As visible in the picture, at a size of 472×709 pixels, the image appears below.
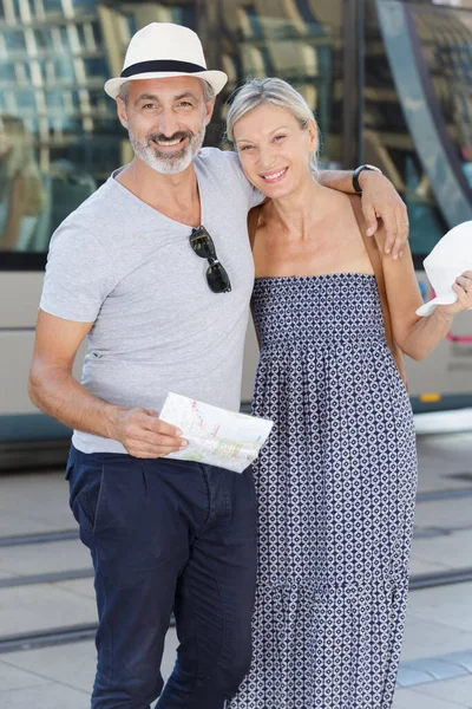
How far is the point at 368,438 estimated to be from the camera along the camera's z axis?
3.26 m

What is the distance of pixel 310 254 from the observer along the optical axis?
10.9ft

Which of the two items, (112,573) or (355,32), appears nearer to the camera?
(112,573)

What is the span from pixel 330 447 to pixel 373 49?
5.99 metres

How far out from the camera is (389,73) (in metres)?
8.80

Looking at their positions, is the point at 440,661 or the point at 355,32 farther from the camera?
the point at 355,32

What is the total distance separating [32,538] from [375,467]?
3.51m

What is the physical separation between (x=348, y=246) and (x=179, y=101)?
61 centimetres

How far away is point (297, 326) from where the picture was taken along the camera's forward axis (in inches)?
129

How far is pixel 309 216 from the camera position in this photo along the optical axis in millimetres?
3348

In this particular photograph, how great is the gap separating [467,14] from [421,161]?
1195mm

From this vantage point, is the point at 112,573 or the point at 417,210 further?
the point at 417,210

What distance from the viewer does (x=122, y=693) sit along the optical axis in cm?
295

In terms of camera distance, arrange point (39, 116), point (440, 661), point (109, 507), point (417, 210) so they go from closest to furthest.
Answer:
point (109, 507), point (440, 661), point (39, 116), point (417, 210)

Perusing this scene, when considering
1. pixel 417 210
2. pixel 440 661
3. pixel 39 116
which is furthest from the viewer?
pixel 417 210

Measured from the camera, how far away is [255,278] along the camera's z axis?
3.36 m

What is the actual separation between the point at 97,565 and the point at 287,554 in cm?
57

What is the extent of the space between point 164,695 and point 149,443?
940 millimetres

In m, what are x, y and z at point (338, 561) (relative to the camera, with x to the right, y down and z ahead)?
(0.27, 0.54, 3.27)

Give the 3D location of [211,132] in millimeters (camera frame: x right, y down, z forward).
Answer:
(-157, -1437, 8109)

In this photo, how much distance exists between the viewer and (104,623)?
3004 millimetres

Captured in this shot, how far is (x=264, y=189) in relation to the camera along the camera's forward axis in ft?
10.6

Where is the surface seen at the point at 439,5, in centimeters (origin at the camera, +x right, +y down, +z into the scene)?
(148, -253, 906)
